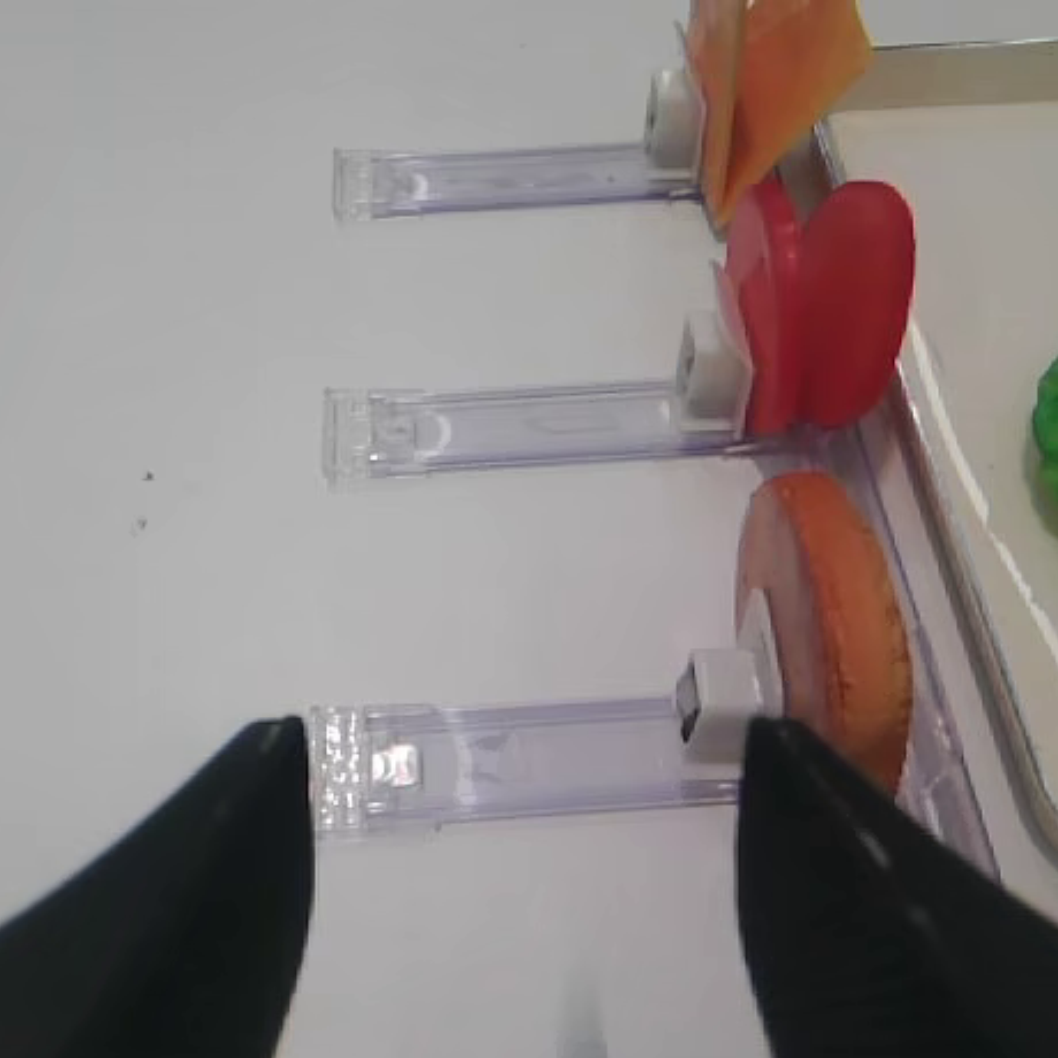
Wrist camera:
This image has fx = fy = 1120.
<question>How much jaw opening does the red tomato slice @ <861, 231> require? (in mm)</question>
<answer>29 millimetres</answer>
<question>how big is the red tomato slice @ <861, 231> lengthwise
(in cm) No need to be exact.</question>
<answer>7 centimetres</answer>
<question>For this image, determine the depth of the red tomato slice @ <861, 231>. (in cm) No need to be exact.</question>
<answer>32 centimetres</answer>
